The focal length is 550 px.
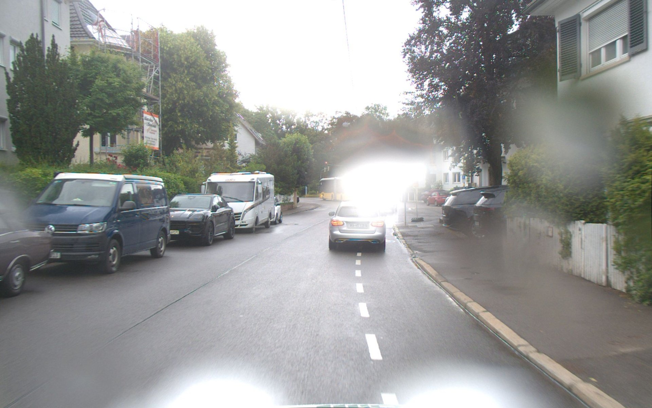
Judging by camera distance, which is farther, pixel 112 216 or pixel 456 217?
pixel 456 217

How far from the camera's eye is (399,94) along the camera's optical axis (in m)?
21.5

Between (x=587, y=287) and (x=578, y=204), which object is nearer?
(x=587, y=287)

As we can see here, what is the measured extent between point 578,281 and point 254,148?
54.7 m

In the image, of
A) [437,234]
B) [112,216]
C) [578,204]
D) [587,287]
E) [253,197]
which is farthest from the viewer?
[253,197]

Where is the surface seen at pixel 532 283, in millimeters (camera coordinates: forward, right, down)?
(9540, 3503, 1367)

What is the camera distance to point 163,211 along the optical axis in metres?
14.2

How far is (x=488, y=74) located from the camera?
21.0 meters

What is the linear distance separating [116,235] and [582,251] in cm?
933

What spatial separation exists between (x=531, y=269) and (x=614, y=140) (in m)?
3.65

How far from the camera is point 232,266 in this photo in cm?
1272

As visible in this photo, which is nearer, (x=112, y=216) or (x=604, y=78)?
(x=112, y=216)

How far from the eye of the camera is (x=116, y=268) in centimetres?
1137

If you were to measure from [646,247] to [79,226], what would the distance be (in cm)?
989

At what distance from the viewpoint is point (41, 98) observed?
17.2 meters

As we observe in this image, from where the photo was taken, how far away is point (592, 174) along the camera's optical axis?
10207 mm

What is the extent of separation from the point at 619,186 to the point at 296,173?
4619 cm

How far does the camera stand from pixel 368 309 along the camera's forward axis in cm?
788

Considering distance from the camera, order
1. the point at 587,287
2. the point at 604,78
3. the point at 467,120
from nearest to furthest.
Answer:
the point at 587,287
the point at 604,78
the point at 467,120

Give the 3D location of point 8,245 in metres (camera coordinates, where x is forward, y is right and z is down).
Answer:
(8.06, -4.75, 0.63)

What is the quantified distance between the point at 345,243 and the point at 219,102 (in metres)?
29.7

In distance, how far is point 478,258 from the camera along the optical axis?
542 inches

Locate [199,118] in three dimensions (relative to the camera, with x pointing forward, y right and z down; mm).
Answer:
(41862, -10030, -5987)
